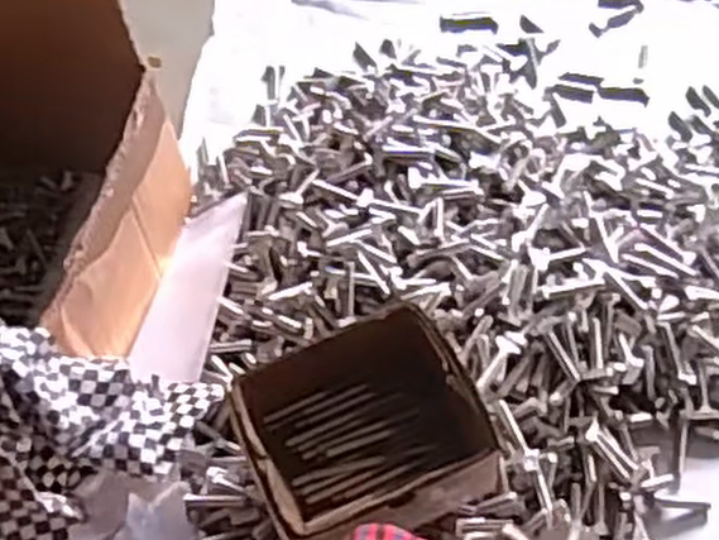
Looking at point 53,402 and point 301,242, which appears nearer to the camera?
point 53,402

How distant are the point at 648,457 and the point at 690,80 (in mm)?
445

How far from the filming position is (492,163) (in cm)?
89.4

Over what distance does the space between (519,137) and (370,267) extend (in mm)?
215

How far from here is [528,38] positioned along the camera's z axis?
1080mm

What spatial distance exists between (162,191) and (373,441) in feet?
1.049

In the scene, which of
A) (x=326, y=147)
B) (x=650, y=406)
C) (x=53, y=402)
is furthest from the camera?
(x=326, y=147)

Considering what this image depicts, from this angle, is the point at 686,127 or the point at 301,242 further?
the point at 686,127

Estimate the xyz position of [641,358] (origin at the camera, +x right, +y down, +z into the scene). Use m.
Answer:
(0.228, 0.072, 0.776)

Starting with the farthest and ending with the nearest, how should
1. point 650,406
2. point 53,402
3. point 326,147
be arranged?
point 326,147 > point 650,406 > point 53,402

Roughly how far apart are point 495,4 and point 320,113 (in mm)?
273

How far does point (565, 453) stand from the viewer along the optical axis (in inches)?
29.92

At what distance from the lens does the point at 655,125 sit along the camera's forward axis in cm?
99.4

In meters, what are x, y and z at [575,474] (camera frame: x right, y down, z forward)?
(0.172, 0.163, 0.760)

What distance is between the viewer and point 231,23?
1.102m

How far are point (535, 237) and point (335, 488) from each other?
293 millimetres

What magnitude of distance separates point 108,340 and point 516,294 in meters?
0.335

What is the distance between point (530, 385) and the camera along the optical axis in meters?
0.761

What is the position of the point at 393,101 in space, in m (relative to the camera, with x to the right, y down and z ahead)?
(0.033, -0.162, 0.936)

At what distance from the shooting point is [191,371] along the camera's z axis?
0.773 meters

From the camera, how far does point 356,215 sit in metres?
0.843

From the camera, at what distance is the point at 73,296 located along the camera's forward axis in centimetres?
70.5
